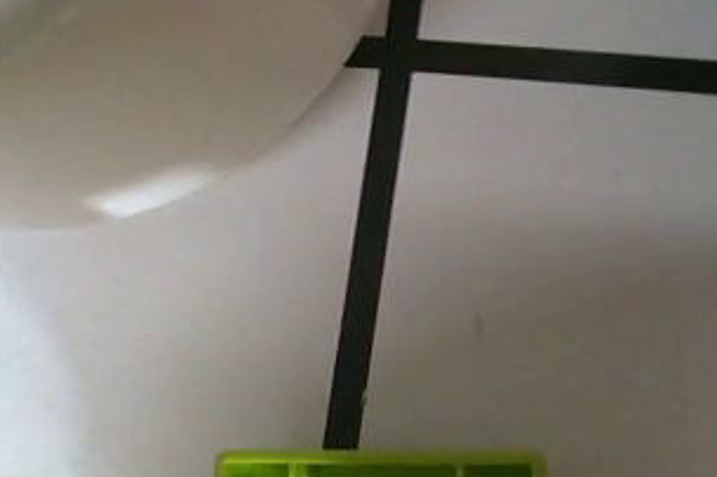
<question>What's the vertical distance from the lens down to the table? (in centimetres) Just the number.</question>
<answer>10.2</answer>
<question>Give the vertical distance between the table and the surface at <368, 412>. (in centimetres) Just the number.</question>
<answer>0.0</answer>
